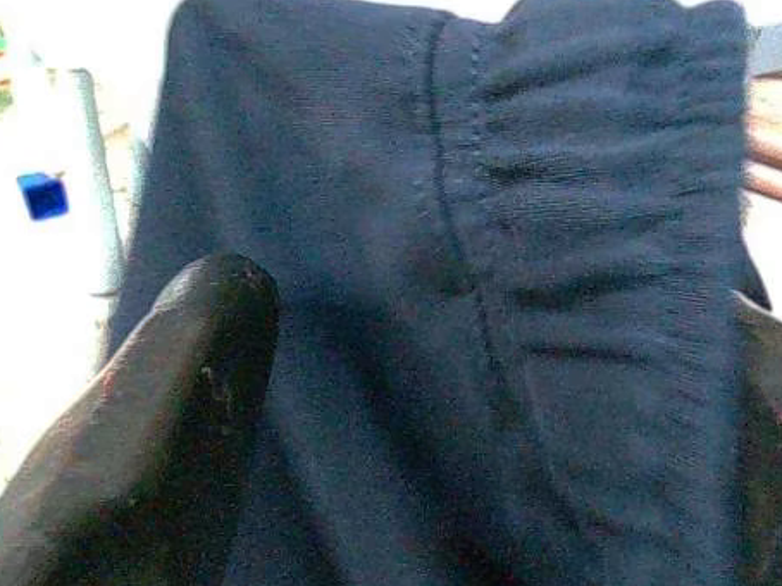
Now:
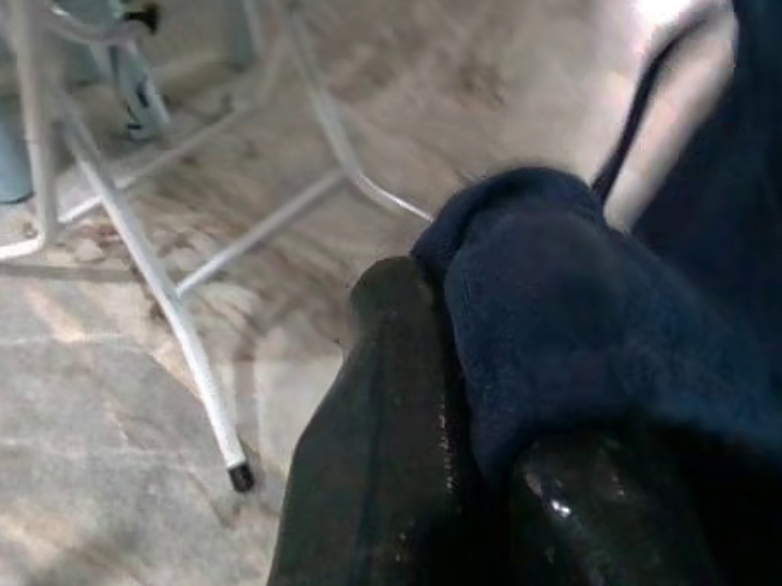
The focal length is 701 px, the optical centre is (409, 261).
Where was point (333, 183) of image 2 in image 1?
hidden
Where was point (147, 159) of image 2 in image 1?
hidden
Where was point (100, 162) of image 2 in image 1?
hidden
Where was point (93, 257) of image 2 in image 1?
hidden
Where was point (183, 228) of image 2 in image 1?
hidden
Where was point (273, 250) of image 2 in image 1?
hidden
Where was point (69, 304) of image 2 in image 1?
hidden
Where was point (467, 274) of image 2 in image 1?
on the gripper
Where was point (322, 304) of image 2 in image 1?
hidden
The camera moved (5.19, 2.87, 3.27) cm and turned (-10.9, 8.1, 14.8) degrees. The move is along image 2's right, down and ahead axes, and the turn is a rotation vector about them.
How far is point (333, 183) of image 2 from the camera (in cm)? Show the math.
Match in image 1: hidden, so can't triangulate
Depth ≈ 103.0 cm
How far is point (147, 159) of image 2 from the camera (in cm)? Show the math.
Match in image 1: hidden, so can't triangulate
Depth ≈ 121.5 cm
